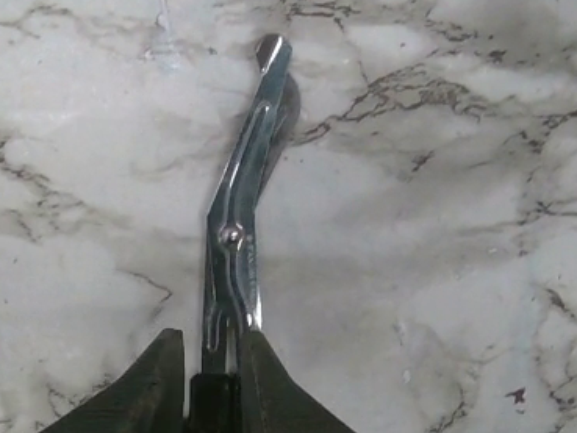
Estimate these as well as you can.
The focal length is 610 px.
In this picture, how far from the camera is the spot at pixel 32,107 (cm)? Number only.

16.7

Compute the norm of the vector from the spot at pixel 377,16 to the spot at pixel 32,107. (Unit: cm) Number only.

9.9

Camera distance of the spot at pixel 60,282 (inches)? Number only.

6.9

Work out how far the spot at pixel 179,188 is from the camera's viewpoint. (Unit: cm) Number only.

17.6

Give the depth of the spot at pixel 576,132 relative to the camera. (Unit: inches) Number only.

7.5

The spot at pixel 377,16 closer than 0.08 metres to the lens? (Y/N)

N

